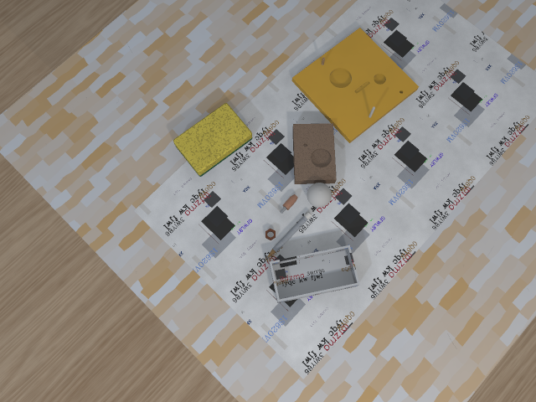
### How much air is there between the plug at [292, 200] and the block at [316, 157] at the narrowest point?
2 cm

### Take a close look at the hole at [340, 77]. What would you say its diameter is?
4 cm

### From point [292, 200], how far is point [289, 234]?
6 cm

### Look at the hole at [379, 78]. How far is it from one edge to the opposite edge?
2 cm

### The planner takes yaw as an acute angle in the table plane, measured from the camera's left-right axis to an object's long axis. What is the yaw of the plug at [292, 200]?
48 deg

